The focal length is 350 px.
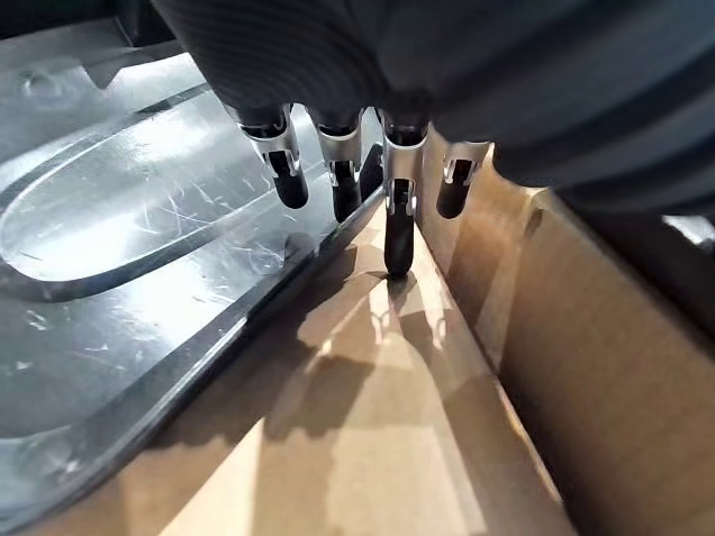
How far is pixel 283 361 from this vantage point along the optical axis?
0.144 m

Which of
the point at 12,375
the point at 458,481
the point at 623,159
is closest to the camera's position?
the point at 623,159

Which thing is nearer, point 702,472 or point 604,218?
point 702,472

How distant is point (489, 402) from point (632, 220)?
0.221ft

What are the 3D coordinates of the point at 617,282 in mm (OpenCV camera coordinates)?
(73, 4, 97)

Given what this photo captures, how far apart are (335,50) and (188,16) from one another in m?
0.029

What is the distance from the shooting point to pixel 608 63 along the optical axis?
0.053 meters

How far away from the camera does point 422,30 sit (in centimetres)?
6.2

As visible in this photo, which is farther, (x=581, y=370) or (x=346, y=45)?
(x=581, y=370)

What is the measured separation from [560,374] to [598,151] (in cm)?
7.3

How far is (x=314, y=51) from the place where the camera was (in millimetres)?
72

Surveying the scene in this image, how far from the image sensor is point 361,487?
0.089m

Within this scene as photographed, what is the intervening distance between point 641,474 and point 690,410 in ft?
0.074

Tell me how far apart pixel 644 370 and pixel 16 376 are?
8.32 inches

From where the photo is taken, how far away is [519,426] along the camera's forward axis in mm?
107

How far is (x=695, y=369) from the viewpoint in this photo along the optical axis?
0.257 feet

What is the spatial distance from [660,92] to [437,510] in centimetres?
9.6

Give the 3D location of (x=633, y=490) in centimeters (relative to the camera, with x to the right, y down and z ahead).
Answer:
(7.3, 5.9, 8.8)

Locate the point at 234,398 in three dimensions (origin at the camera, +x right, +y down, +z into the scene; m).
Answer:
(-0.047, 0.050, 0.134)

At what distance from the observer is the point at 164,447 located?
122 millimetres

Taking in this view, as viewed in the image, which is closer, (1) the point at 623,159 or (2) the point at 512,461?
(1) the point at 623,159

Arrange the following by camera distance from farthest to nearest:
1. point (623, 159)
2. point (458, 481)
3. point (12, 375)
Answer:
point (12, 375) → point (458, 481) → point (623, 159)

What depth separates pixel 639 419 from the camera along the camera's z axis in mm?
88
